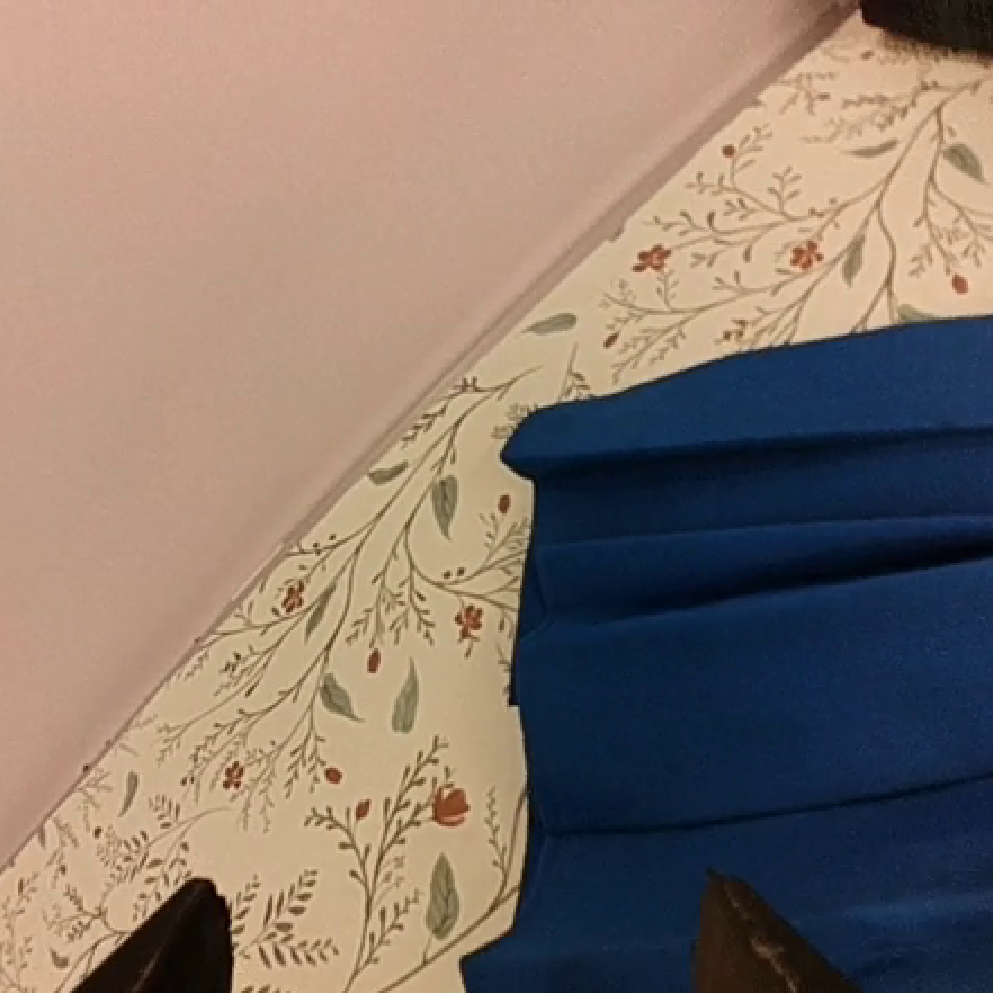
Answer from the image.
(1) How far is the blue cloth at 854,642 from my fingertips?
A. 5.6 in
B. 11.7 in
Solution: A
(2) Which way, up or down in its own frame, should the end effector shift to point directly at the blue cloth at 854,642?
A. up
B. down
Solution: B
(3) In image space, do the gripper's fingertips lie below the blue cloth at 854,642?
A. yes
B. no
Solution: A
